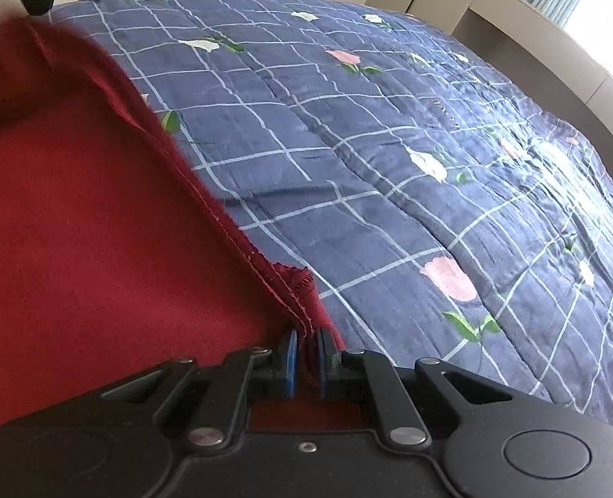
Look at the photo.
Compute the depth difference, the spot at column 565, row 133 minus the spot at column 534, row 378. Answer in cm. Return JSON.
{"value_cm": 50.4}

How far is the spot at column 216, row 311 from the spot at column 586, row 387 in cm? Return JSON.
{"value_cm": 32.6}

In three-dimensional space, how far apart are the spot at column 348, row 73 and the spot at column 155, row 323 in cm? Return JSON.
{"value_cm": 39.4}

